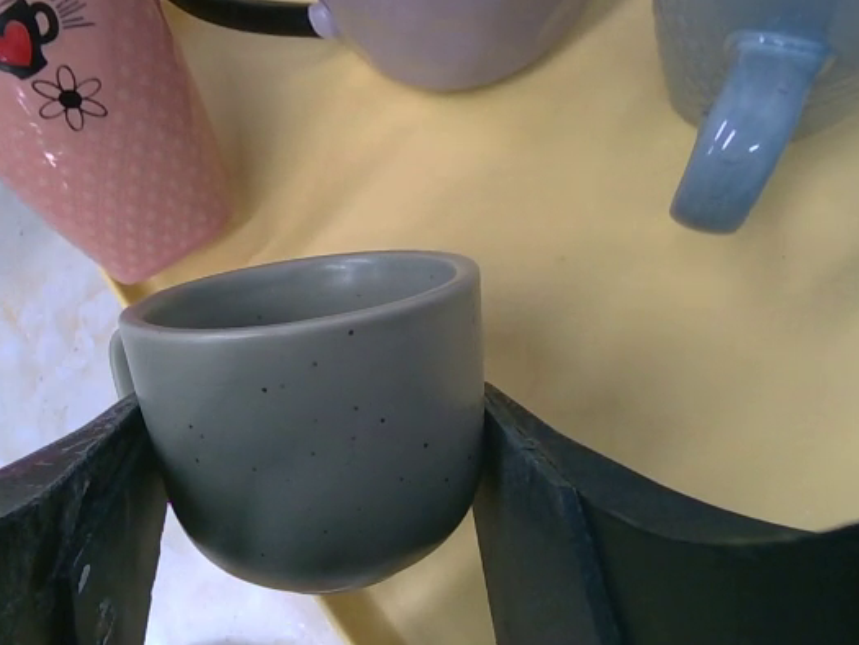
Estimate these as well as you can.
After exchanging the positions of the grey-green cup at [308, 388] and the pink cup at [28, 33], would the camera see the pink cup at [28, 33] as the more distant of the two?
no
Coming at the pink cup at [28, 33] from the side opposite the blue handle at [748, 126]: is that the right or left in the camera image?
left
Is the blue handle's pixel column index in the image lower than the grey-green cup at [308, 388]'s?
no
